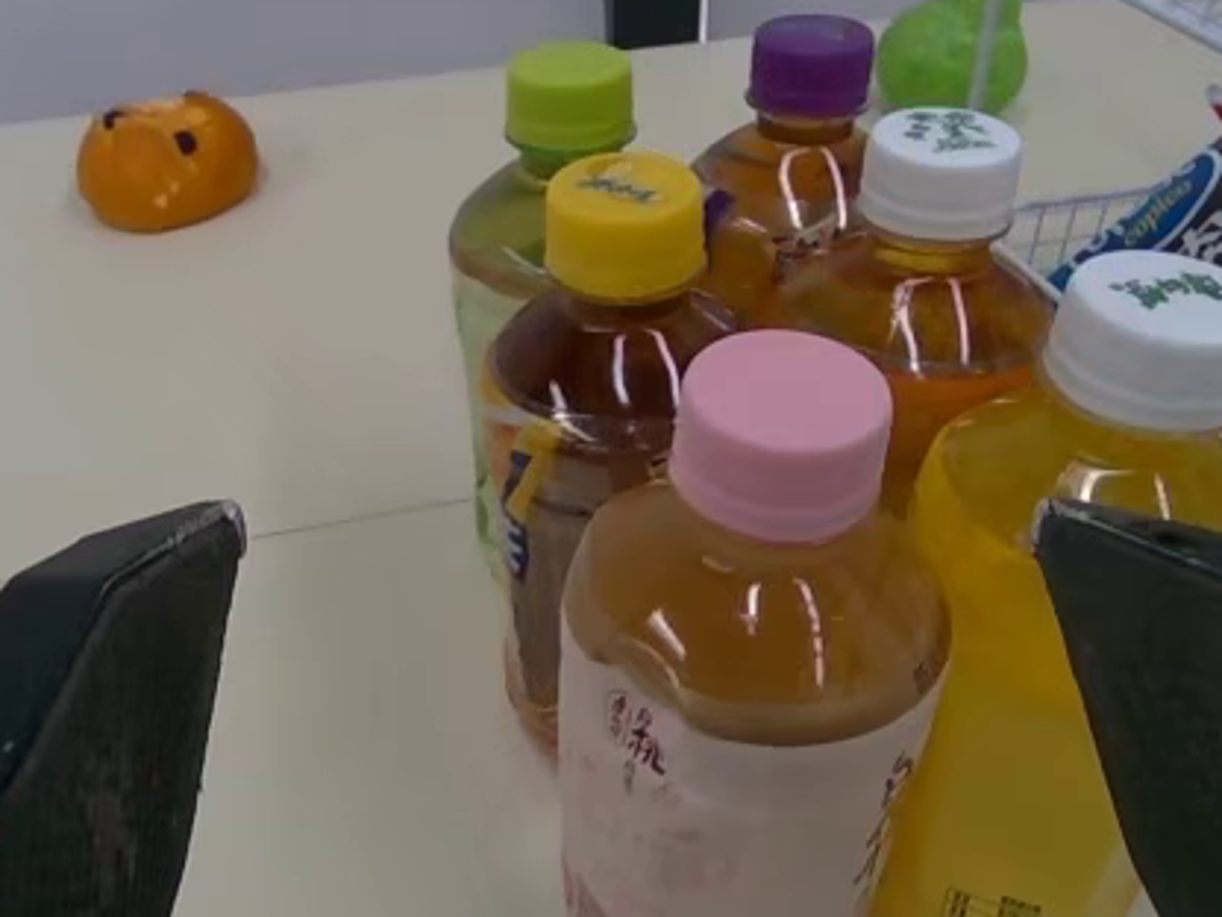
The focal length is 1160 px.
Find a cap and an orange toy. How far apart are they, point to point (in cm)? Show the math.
Cap: pixel (782, 424), depth ~ 15.7 cm
Orange toy: pixel (168, 163), depth ~ 53.3 cm
Gap in the image plane ~ 23.8 cm
Depth gap = 53.3 - 15.7 = 37.6 cm
Straight-line distance = sqrt(gap in the image plane**2 + depth gap**2) = sqrt(23.8**2 + 37.6**2) = 44.5 cm
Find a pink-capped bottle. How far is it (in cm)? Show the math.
Location: (756, 624)
Edges: (561, 643), (919, 750)
Size in the image = sqrt((919 - 561)**2 + (750 - 643)**2) = 374 px
Actual size ~ 5.9 cm
Depth = focal length * actual size / size in the image = 1160 * 5.9 / 374 = 18.3 cm
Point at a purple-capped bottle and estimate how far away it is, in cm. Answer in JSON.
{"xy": [782, 174], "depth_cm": 28.9}
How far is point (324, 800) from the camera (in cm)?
29.0
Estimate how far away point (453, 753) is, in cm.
30.0
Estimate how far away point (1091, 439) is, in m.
0.18
